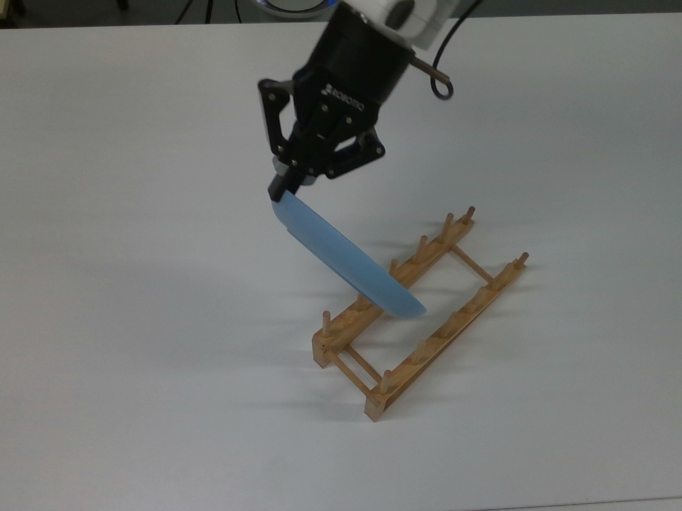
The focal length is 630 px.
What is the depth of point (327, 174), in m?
0.569
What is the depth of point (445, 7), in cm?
48.7
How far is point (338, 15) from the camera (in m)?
0.501
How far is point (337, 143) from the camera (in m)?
0.549
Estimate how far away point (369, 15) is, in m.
0.491
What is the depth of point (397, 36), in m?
0.497
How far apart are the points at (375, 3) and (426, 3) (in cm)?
5.6
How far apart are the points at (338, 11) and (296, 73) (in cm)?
6.1
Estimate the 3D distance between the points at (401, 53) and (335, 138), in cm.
9.1
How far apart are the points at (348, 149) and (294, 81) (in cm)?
8.5
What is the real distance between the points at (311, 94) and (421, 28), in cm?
10.3
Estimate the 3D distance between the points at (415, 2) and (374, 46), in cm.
4.9
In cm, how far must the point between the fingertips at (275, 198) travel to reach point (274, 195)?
1.2
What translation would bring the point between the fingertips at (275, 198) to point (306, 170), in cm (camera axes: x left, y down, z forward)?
-3.0, -2.3, -2.2
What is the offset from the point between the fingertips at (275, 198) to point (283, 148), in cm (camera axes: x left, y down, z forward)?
-1.1, -3.9, -4.0
